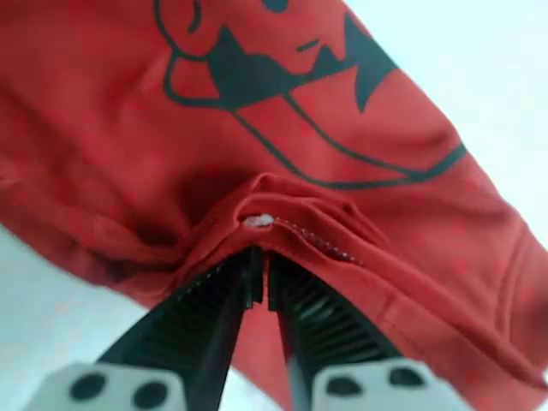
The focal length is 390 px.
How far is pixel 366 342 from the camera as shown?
8.9cm

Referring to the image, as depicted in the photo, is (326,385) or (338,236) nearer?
(326,385)

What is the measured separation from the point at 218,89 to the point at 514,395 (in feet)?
0.552

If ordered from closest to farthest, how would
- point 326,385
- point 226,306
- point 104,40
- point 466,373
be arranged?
point 326,385
point 226,306
point 104,40
point 466,373

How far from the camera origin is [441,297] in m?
0.148

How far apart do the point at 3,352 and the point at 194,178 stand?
0.312 ft

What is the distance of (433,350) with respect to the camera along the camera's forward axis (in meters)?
0.152

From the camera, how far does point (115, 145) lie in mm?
130

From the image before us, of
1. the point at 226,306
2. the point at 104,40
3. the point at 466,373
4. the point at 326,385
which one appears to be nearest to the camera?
the point at 326,385

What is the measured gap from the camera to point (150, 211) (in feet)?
0.439

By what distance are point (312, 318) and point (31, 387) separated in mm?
118

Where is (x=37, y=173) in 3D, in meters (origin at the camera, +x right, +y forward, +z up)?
(-0.082, 0.129, 0.011)

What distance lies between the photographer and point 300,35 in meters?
0.134

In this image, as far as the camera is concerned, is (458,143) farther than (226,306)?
Yes

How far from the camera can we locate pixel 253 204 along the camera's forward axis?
136 millimetres

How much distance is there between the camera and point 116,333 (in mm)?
144

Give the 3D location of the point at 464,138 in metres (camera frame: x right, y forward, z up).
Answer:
(0.072, 0.153, 0.027)

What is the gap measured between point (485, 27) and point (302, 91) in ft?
0.253

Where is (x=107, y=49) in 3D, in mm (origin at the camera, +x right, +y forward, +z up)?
(-58, 128, 52)

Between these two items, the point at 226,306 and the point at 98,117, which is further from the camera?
the point at 98,117

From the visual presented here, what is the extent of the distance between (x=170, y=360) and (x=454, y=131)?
126 millimetres

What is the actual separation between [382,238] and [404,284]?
0.065ft

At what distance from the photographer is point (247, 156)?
13.7 centimetres
